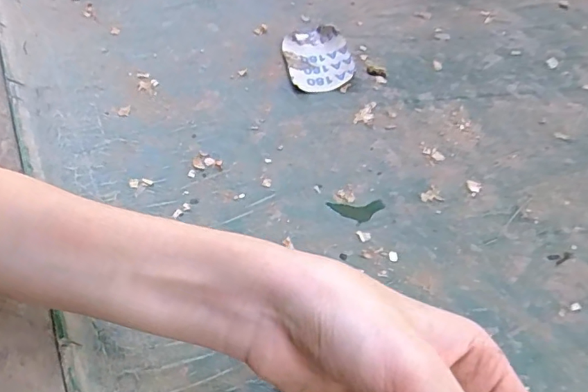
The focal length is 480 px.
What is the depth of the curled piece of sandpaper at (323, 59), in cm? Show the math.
Endpoints: (286, 69), (350, 50)
Real span ≈ 6.4 cm
Apparent span = √((350 - 286)² + (69 - 50)²) = 67 px
Depth = focal length × real span / apparent span = 480 × 6.4 / 67 = 45.9 cm
